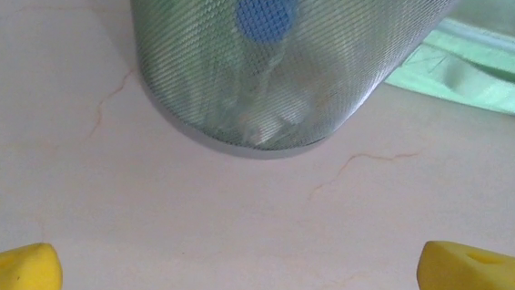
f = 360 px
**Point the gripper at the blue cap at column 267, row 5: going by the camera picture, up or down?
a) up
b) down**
a

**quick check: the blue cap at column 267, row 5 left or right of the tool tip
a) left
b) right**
b

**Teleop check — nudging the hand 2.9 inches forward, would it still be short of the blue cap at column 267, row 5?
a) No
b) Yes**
b

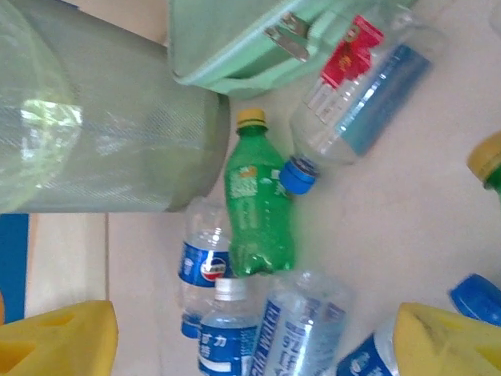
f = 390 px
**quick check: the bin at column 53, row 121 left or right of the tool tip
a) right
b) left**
b

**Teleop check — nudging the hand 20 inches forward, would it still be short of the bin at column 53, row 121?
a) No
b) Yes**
a

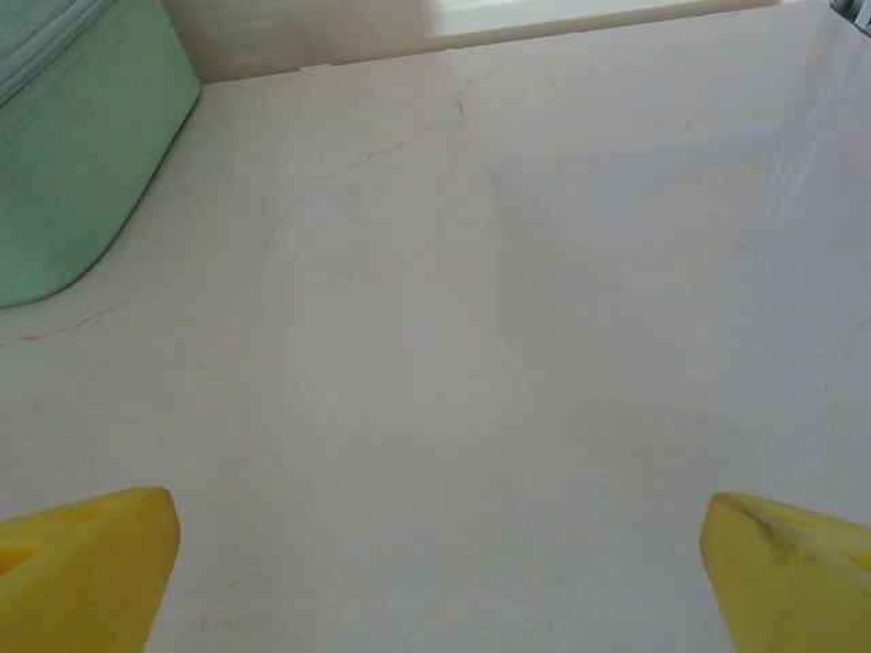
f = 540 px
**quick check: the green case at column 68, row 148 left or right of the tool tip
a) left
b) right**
a

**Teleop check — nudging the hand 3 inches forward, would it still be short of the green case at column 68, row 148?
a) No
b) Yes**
b

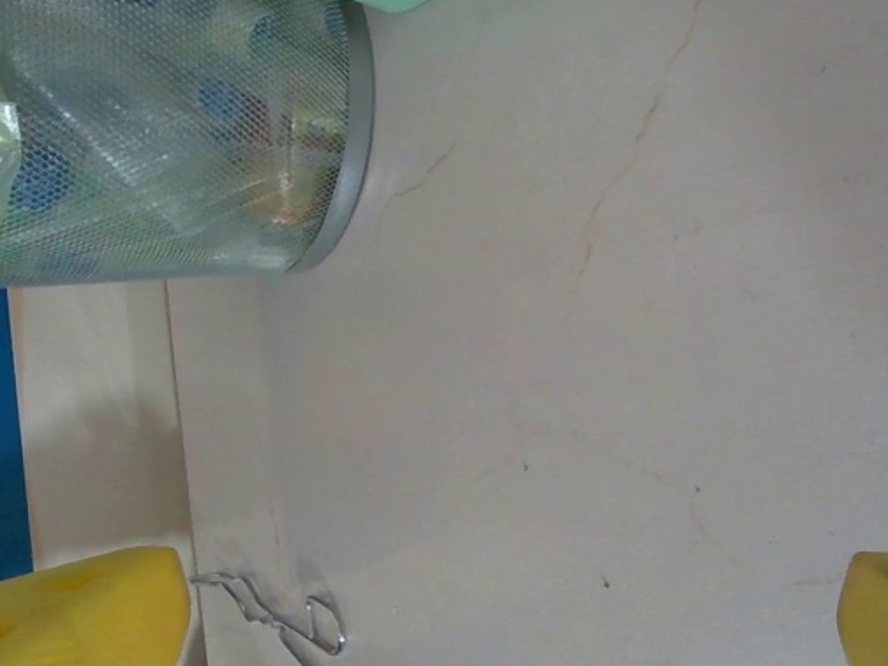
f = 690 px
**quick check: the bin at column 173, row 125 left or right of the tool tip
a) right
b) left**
b

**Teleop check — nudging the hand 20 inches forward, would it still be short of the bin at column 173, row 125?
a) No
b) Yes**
a

